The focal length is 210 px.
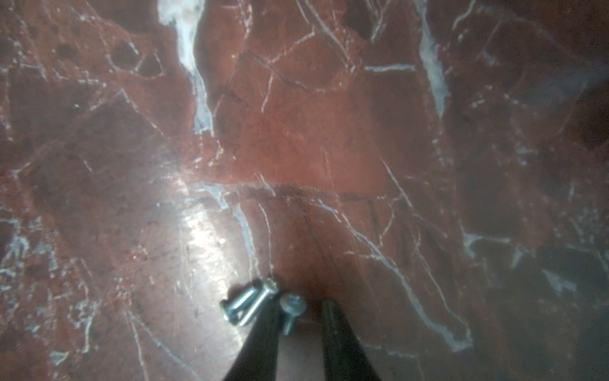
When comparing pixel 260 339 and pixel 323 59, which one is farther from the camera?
pixel 323 59

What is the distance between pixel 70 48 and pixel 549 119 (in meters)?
0.213

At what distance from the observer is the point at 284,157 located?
0.095 metres

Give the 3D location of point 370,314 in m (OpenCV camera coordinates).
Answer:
(0.032, 0.054, 0.097)

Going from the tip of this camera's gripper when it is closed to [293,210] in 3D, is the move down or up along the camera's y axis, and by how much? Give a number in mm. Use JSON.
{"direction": "up", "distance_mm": 41}

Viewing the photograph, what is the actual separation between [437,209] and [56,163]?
0.567 ft

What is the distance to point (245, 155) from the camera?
9.6 centimetres

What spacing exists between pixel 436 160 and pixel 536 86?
0.052 metres

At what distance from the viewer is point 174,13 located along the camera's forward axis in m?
0.094

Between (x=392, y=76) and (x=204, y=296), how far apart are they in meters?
0.125

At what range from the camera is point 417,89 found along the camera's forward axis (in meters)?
0.094

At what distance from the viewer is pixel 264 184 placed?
3.78 inches

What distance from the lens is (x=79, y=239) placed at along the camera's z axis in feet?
0.321

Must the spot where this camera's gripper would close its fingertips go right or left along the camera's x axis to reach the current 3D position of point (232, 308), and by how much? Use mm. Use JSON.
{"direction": "left", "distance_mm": 31}

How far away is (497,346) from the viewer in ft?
0.319

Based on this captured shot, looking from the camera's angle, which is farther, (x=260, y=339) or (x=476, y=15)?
(x=476, y=15)

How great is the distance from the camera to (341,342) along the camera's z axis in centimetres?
6.9

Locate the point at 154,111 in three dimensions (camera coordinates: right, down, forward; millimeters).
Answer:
(-65, -32, 95)

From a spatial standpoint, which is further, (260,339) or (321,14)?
(321,14)

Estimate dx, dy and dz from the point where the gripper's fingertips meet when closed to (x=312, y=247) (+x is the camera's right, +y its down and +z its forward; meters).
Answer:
(0.005, -0.025, 0.001)

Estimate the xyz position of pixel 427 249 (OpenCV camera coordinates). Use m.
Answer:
(0.058, 0.026, 0.096)

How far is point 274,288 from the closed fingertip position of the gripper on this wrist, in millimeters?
15

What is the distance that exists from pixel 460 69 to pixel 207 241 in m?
0.133

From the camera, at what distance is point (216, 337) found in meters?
0.099
